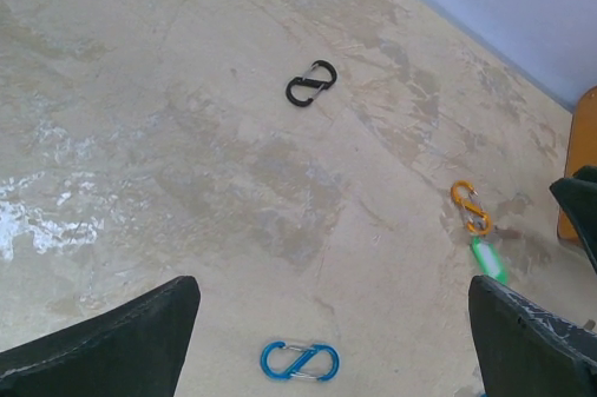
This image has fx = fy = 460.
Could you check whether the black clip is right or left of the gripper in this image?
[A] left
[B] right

[A] left

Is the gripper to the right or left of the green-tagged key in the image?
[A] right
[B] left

[B] left

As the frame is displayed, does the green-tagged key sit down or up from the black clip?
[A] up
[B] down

[B] down

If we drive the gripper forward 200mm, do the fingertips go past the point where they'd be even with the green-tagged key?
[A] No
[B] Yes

[B] Yes

